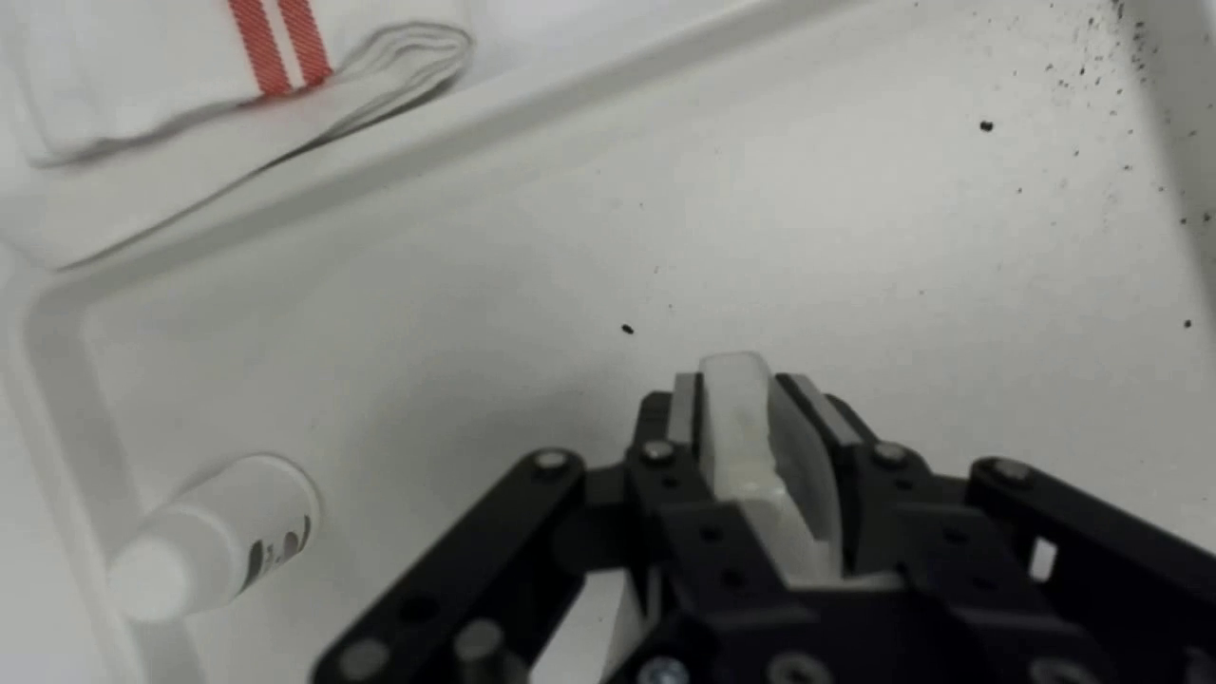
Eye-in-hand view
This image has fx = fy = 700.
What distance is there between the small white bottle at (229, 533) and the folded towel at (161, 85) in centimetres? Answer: roughly 15.2 cm
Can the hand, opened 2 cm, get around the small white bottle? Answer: no
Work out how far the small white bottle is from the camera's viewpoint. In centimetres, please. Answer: roughly 23.7 cm
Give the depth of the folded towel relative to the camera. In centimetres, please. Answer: roughly 23.2 cm
